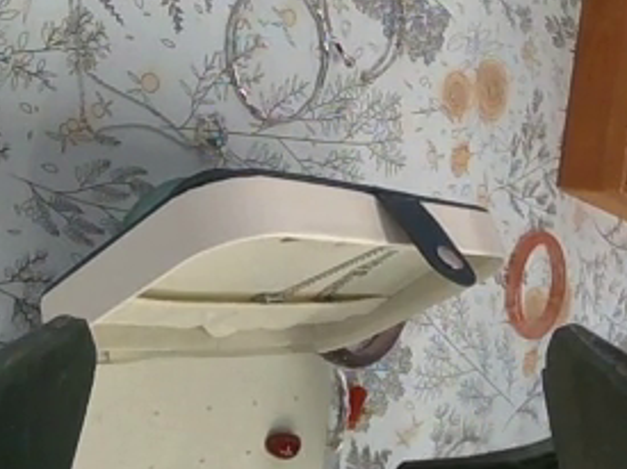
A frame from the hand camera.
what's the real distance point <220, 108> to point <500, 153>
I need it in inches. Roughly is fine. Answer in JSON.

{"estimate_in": 10}

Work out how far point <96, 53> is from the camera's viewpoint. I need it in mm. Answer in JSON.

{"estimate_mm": 339}

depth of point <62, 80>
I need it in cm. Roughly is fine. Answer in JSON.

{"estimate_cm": 33}

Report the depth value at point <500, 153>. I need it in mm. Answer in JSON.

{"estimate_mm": 570}

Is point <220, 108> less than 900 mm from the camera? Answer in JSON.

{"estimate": true}

